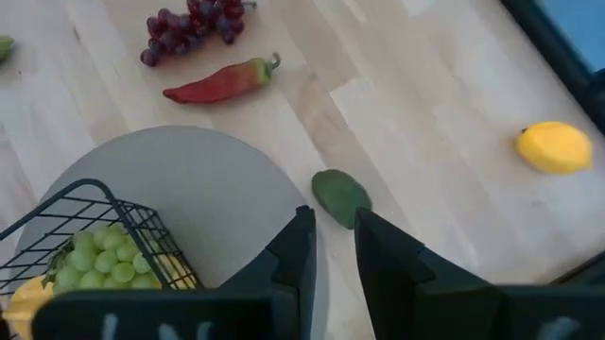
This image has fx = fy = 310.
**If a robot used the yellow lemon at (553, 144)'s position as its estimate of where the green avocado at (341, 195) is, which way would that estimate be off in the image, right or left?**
right

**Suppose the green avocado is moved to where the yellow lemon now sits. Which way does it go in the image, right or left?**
right

